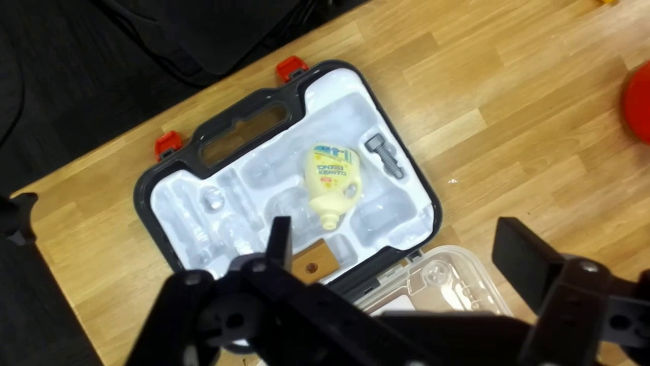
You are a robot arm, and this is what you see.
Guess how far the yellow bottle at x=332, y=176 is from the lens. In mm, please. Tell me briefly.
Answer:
The depth is 372mm.
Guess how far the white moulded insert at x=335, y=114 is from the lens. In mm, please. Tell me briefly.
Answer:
The depth is 397mm.
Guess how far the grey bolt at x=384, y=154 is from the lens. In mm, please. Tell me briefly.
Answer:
The depth is 405mm.
